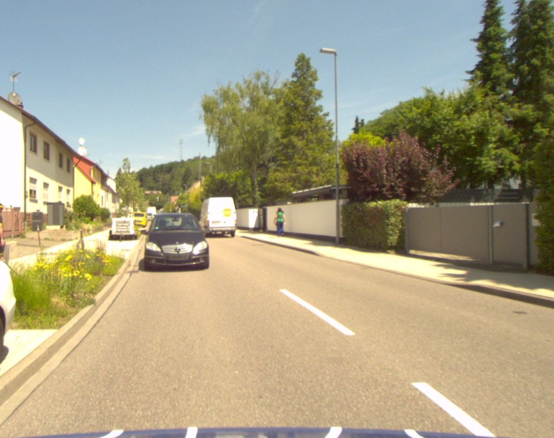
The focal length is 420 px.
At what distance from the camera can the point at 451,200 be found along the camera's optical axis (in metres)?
20.2

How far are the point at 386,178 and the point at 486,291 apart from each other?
27.1 ft

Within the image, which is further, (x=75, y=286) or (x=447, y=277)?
(x=447, y=277)

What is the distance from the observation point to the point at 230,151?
120 ft

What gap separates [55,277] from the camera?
7318 mm

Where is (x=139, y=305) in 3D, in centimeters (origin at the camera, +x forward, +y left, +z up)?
(745, 258, -158)

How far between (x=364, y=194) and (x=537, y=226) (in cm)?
738

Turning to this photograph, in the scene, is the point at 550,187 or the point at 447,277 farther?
the point at 447,277

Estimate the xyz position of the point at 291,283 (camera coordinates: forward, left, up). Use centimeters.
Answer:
(1011, -21, -149)

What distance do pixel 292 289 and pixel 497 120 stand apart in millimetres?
16319

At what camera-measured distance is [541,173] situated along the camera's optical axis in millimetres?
9648

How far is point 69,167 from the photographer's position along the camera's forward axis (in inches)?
1371

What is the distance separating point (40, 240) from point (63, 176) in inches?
482

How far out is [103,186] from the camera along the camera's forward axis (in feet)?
183

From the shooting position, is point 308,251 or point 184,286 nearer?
point 184,286

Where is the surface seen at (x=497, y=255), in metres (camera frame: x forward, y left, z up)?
(11.73, -5.17, -0.88)

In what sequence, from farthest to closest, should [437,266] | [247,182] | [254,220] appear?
[247,182]
[254,220]
[437,266]

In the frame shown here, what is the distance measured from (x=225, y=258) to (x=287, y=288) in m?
6.45

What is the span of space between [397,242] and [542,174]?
5.85 metres

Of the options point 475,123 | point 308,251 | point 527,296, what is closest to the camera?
point 527,296

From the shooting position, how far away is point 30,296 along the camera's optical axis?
17.9 ft

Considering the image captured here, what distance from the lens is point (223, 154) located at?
123 feet

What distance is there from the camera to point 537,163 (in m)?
9.69
